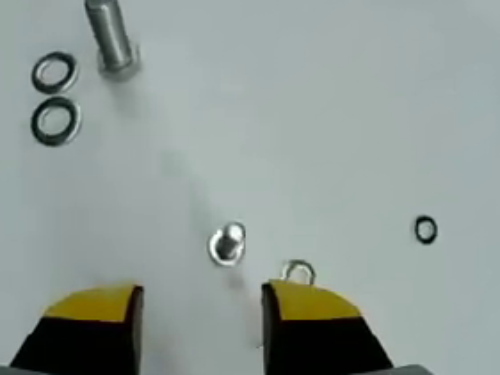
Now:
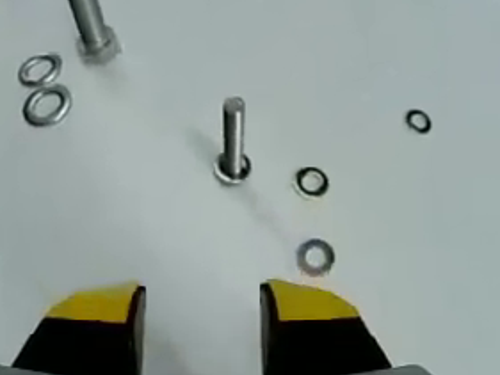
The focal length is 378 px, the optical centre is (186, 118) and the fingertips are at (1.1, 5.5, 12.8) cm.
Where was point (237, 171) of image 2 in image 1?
[232, 237]
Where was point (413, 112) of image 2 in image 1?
[422, 219]
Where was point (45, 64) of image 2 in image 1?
[61, 67]
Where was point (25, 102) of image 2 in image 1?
[35, 112]
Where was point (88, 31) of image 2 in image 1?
[109, 51]
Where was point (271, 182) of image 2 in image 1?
[258, 272]
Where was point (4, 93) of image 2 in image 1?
[13, 97]
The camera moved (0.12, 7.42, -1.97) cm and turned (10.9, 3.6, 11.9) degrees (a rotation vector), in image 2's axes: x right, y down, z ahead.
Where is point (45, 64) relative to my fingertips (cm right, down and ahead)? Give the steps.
Match in image 1: (61, 67)
Lens distortion: small
Without the rotation = (61, 67) rotated by (-10.9, -3.6, -11.9) degrees = (34, 168)
Disparity in y = 168 - 64 = 104 px
Pixels from centre = 168 - 118 = 50 px
Depth = (focal length * move down - pixels from centre * move ahead) / disparity = (378 * 7.42 - 50 * (-1.97)) / 104 = (2804.76 - (-98.5)) / 104 = 2903.26 / 104 = 27.9 cm
Right of the camera: about -11.1 cm
Down from the camera: about -4.2 cm
Offset = (right, down, depth) - fingertips = (-11.1, -4.2, 27.9) - (1.1, 5.5, 12.8) = (-12.2, -9.7, 15.1) cm
Between the fingers? no
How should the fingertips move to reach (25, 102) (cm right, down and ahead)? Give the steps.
Match in image 1: (35, 112)
Lens distortion: large, but it mostly cancels out here
Without the rotation = (35, 112) rotated by (-10.9, -3.6, -11.9) degrees = (13, 221)
Disparity in y = 221 - 102 = 119 px
Pixels from centre = 221 - 118 = 103 px
Depth = (focal length * move down - pixels from centre * move ahead) / disparity = (378 * 7.42 - 103 * (-1.97)) / 119 = (2804.76 - (-202.91)) / 119 = 3007.67 / 119 = 25.3 cm
Right of the camera: about -11.5 cm
Down from the camera: about -1.2 cm
Offset = (right, down, depth) - fingertips = (-11.5, -1.2, 25.3) - (1.1, 5.5, 12.8) = (-12.6, -6.7, 12.5) cm
Between the fingers? no
